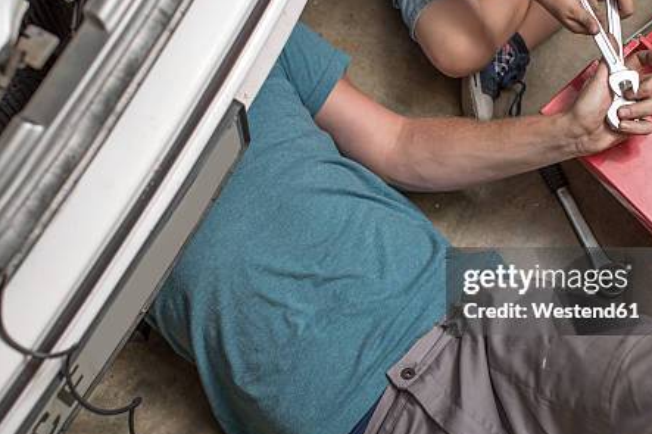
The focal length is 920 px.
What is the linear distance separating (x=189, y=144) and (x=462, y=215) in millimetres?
834

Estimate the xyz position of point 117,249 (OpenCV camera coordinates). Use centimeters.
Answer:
(-20, 3, 88)

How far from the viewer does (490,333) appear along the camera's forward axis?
47.6 inches

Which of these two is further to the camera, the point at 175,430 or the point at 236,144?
the point at 175,430

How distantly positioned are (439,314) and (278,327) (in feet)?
0.73

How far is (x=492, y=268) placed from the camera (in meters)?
1.36

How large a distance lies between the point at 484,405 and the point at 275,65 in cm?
54

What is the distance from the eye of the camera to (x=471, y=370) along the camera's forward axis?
1.19m

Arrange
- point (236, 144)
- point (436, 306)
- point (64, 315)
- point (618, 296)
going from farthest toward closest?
point (618, 296) > point (436, 306) > point (236, 144) > point (64, 315)

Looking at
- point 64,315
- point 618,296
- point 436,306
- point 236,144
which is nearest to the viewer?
point 64,315

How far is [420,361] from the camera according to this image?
1.21 m

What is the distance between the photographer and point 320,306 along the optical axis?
47.5 inches

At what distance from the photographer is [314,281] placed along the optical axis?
1.21 meters

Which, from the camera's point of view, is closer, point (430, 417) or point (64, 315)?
point (64, 315)

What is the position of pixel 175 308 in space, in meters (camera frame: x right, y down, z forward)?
(-0.19, 0.12, 1.21)

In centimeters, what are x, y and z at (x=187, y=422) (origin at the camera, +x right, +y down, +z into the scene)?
(-23, 34, 155)

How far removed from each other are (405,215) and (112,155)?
21.2 inches

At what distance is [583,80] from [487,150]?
0.18m

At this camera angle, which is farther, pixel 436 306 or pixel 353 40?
pixel 353 40

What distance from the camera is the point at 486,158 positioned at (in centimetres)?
139

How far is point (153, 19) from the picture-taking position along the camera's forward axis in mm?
855

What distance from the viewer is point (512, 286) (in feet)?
4.55

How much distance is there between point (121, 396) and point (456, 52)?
0.81 metres
